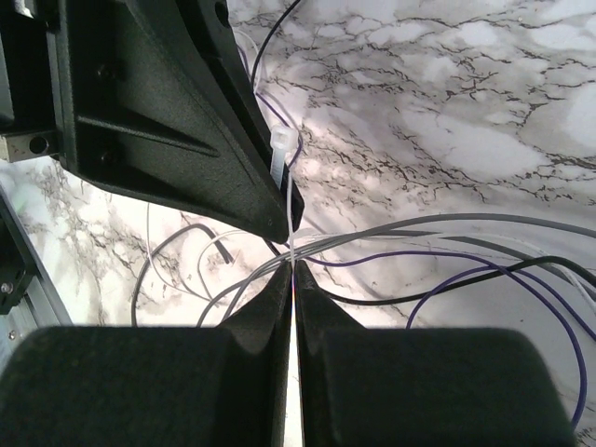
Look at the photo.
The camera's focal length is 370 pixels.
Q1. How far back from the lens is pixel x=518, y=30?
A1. About 18.9 cm.

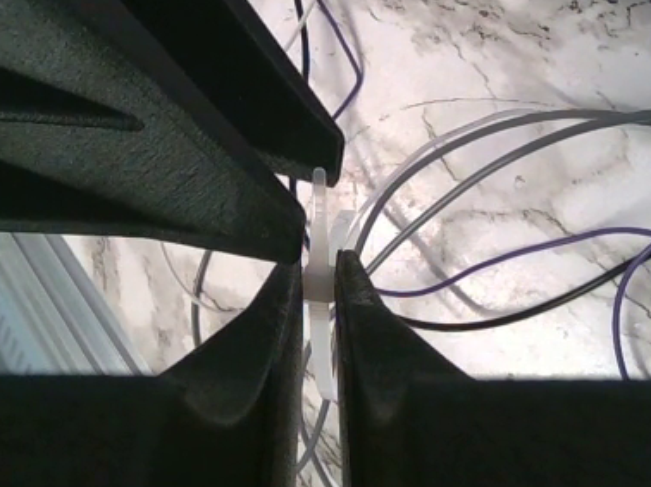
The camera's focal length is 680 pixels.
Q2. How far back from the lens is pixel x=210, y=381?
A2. About 8.0 cm.

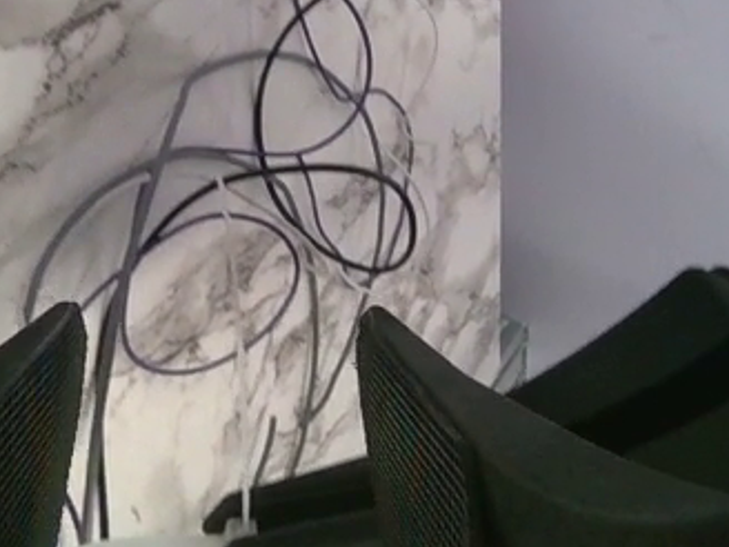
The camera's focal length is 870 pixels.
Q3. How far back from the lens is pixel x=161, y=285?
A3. About 28.4 cm.

